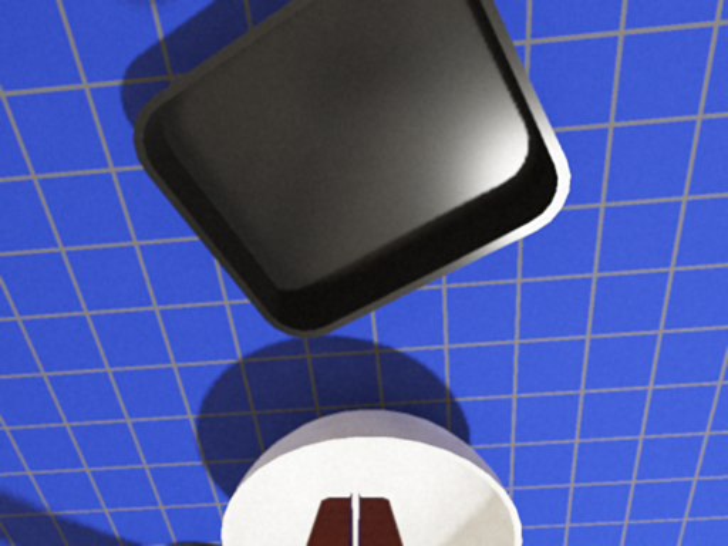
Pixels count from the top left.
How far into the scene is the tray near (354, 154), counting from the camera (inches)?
11 inches.

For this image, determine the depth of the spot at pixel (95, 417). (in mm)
365 millimeters.

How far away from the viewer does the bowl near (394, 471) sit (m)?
0.38 meters.

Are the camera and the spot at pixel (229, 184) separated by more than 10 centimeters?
Yes.

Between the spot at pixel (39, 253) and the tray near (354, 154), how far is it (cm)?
18 centimeters.

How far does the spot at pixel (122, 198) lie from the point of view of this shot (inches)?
12 inches.

